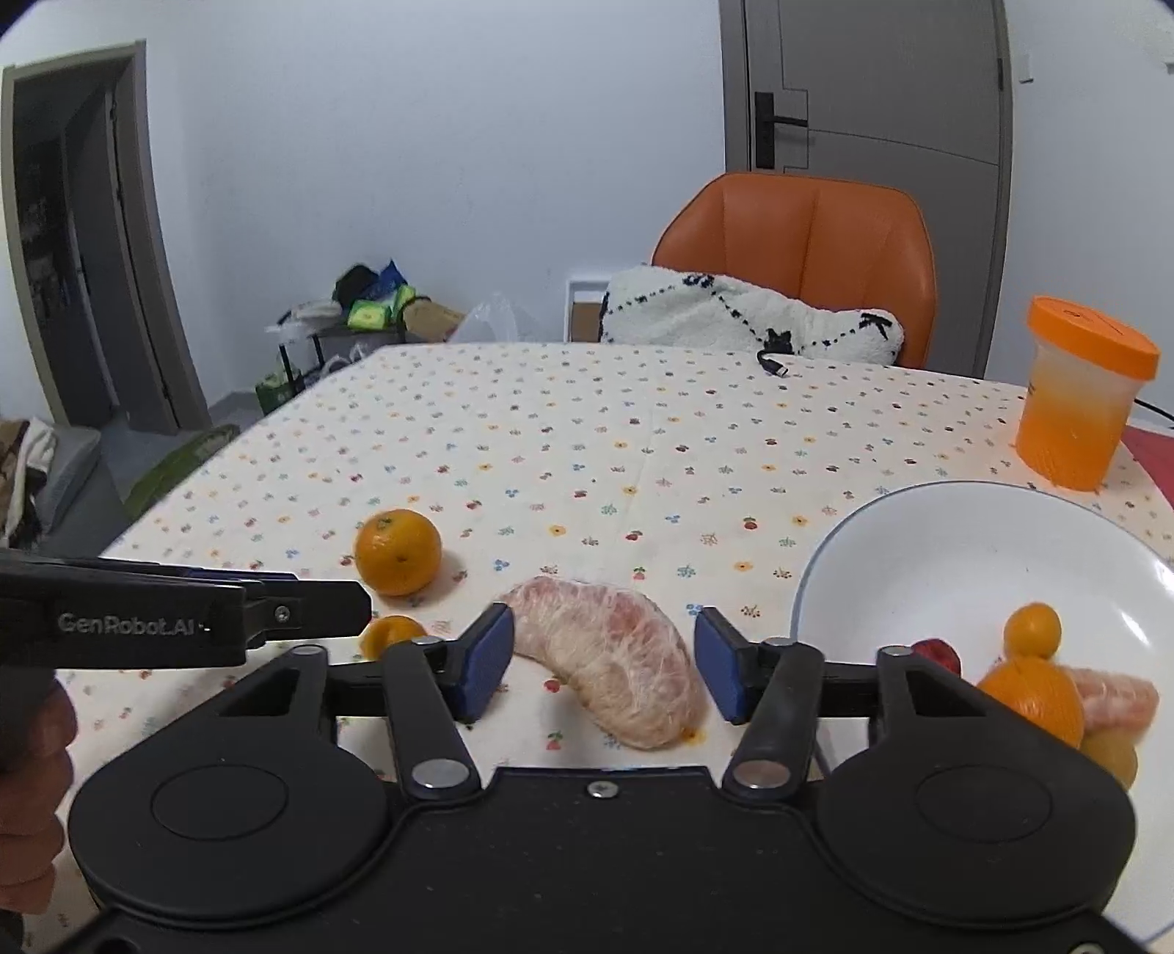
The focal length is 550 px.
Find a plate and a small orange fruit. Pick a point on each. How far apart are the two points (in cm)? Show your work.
Plate: pixel (943, 561), depth ≈ 19.8 cm
Small orange fruit: pixel (397, 544), depth ≈ 21.4 cm
Gap in the image plane ≈ 22.8 cm
Depth gap = 21.4 - 19.8 = 1.6 cm
Distance = √(gap in the image plane² + depth gap²) = √(22.8² + 1.6²) = 22.9 cm
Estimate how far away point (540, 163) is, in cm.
146.5
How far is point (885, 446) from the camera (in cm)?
31.2
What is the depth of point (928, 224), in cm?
126.8
